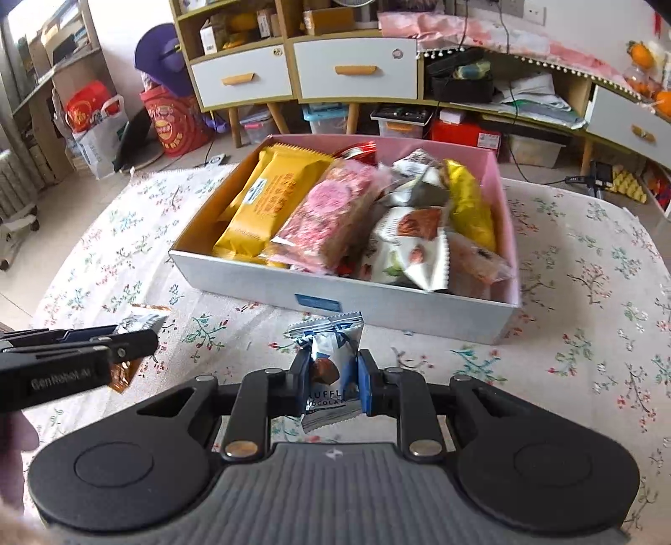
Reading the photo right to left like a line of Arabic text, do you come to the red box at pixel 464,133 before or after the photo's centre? Before
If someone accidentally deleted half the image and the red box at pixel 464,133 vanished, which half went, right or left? Right
